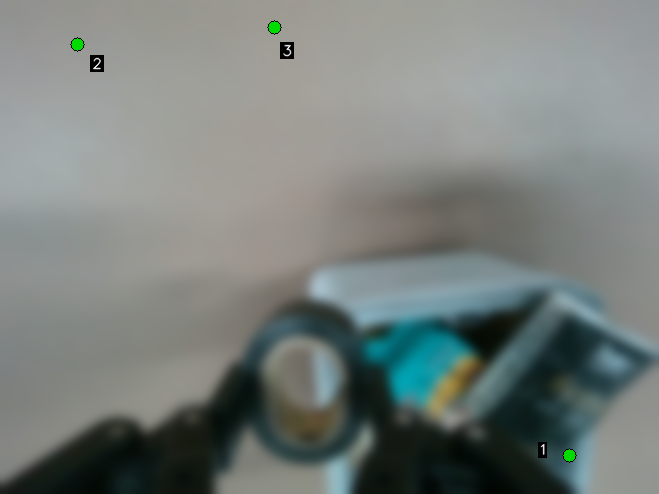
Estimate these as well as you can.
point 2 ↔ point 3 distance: 12.6 centimetres
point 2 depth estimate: 25.3 centimetres
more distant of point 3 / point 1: point 3
